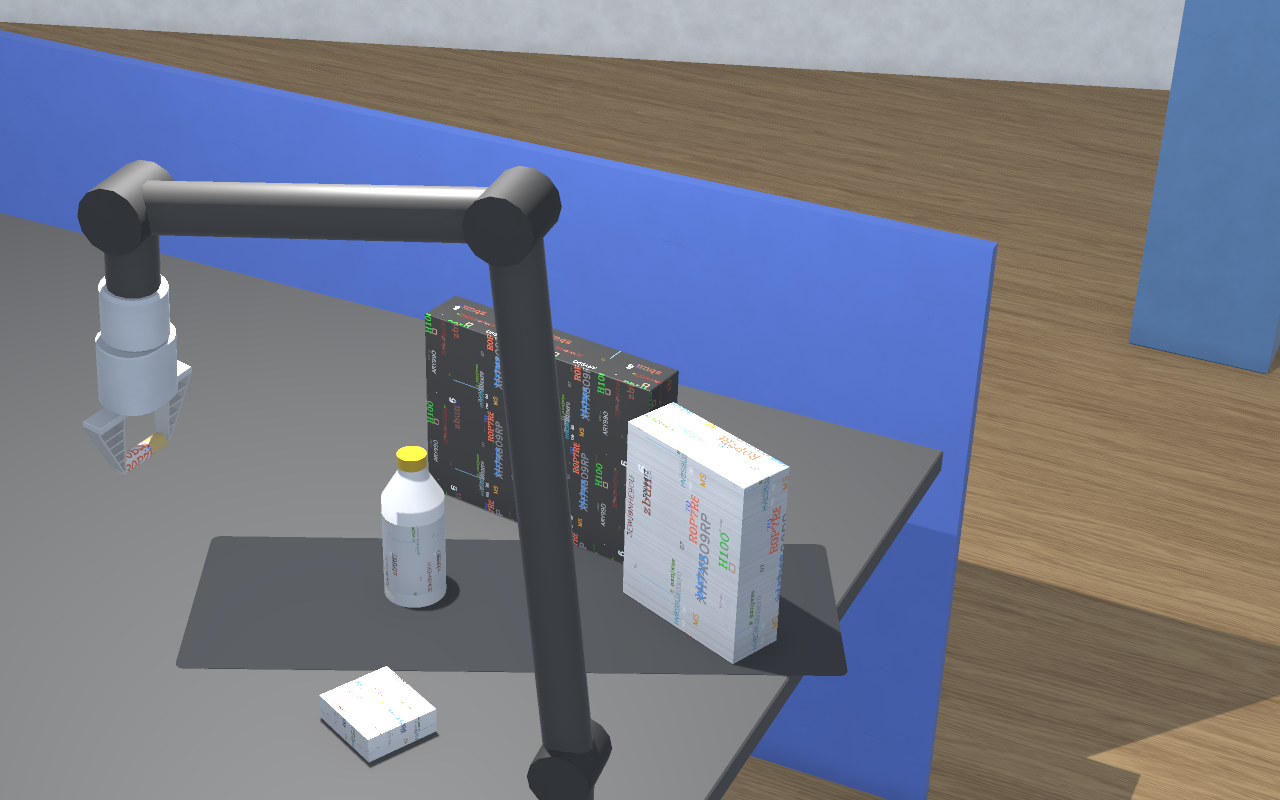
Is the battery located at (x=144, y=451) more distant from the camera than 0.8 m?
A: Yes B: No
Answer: A
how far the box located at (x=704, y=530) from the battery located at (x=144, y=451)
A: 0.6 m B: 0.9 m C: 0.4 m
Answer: A
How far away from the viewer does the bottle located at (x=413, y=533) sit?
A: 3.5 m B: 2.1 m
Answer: B
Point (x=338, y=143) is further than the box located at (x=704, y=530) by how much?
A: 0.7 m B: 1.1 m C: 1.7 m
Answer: A
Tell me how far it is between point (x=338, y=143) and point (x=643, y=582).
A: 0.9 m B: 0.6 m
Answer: A
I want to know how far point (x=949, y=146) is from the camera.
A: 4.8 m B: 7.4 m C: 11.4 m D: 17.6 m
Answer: A
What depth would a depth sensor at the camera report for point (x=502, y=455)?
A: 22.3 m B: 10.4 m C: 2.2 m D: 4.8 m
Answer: C
